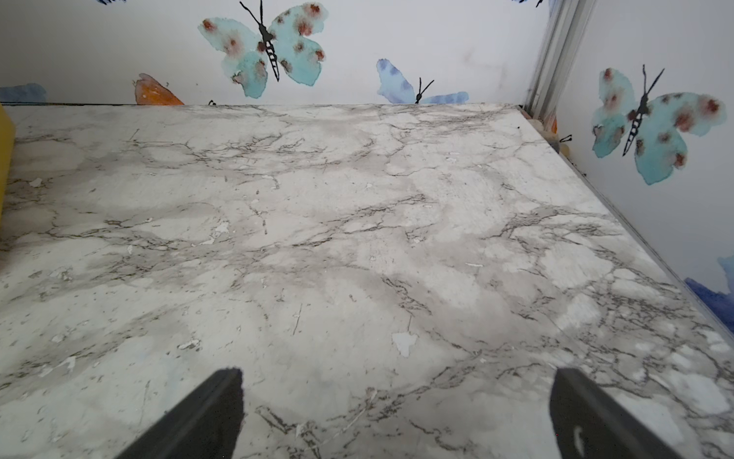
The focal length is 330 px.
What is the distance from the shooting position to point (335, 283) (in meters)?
0.233

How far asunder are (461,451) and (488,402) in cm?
2.8

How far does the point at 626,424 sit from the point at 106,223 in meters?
0.328

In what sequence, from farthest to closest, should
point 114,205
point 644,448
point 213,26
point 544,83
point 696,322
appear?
point 544,83
point 213,26
point 114,205
point 696,322
point 644,448

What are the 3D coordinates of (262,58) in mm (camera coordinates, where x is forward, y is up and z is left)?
(414, 205, 132)

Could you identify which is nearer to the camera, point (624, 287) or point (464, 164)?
point (624, 287)

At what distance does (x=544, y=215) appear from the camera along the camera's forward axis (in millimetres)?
281

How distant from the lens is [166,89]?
0.429m

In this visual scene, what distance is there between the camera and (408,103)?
459mm

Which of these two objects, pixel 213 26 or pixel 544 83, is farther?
pixel 544 83

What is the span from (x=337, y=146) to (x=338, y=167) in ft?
0.119

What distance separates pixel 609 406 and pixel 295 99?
45.1 centimetres

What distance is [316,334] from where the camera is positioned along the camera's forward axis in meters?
0.208

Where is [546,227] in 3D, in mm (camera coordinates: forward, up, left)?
(271, 2, -154)

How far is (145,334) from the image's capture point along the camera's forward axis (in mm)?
208

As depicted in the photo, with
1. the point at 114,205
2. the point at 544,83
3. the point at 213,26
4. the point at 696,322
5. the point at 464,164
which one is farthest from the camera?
the point at 544,83

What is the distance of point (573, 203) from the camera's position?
0.294 m

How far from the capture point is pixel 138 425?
176 millimetres

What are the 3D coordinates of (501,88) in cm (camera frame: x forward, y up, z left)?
(44.9, 19.0, -19.6)

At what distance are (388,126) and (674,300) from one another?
0.991 feet

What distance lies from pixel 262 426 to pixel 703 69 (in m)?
0.418

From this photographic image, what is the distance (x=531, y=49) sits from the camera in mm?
418

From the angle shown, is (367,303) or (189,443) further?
(367,303)
